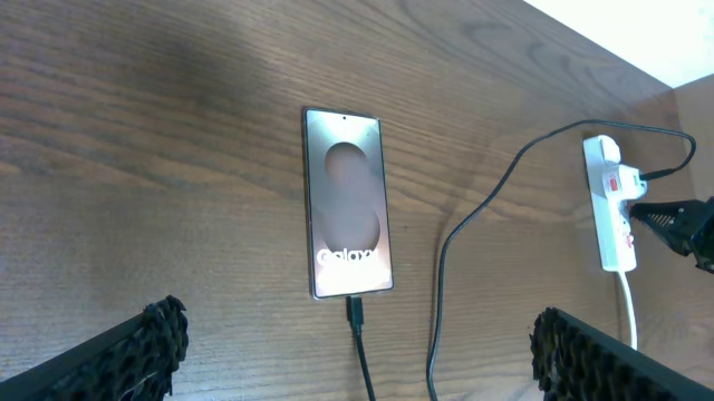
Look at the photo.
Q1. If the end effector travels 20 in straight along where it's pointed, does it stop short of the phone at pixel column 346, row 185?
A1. No

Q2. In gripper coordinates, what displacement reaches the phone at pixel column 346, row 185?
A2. Go 1.2 cm left, 5.8 cm down and 22.7 cm forward.

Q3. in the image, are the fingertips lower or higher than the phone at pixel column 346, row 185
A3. In the image, the fingertips appear lower than the phone at pixel column 346, row 185.

